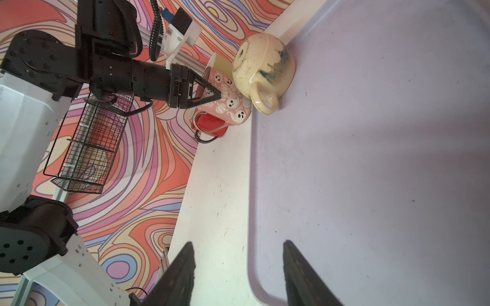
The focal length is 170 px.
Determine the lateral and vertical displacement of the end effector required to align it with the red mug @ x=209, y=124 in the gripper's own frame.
0.065 m left; 0.059 m down
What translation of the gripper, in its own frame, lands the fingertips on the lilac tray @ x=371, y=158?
0.130 m right; 0.010 m up; 0.078 m forward
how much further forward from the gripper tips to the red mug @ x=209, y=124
about 0.386 m
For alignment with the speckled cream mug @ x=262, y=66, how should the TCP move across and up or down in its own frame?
0.045 m right; 0.080 m up
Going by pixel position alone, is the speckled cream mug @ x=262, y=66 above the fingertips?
yes
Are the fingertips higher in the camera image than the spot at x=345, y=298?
yes
